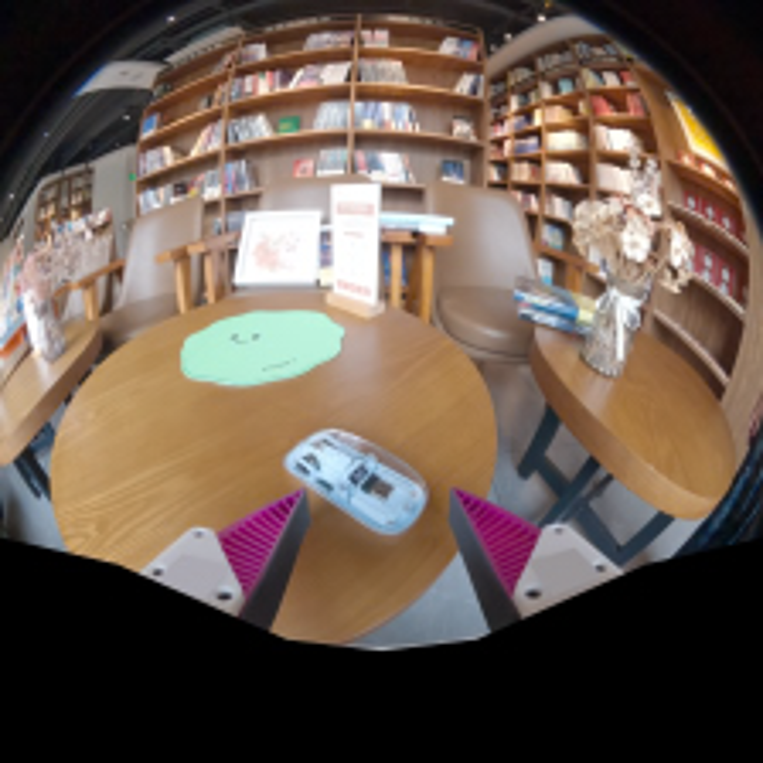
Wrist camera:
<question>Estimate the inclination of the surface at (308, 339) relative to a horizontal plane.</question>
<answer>2°.</answer>
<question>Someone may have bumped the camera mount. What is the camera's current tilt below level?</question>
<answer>36°.</answer>
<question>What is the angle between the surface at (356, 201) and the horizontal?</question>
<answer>89°.</answer>
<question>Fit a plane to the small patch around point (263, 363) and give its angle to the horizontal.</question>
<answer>0°.</answer>
